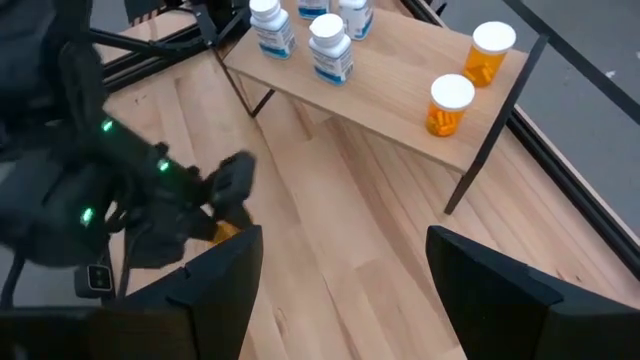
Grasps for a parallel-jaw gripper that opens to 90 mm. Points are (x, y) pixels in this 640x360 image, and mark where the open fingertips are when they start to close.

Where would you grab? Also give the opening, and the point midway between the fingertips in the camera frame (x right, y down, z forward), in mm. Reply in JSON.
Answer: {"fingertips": [[419, 101], [476, 115]], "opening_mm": 65, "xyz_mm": [149, -84, 372]}

